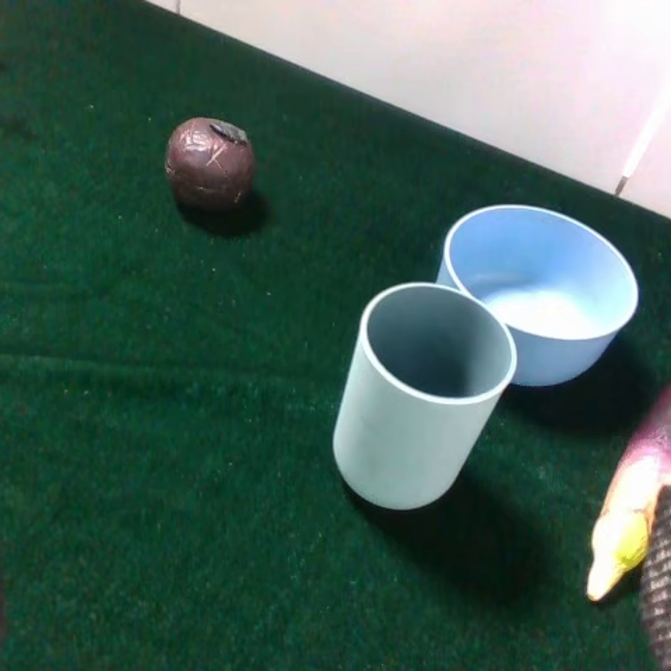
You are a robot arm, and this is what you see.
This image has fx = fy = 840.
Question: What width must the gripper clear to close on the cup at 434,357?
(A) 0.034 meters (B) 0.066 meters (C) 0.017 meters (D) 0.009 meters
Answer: B

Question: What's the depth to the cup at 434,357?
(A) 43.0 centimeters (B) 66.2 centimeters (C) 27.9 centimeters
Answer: A

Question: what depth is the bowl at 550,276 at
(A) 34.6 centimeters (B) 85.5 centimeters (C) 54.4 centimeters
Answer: C

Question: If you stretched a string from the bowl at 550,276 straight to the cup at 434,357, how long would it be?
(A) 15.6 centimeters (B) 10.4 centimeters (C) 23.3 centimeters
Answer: A

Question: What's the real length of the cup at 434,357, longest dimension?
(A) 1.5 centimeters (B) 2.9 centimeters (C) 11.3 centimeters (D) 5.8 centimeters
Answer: C

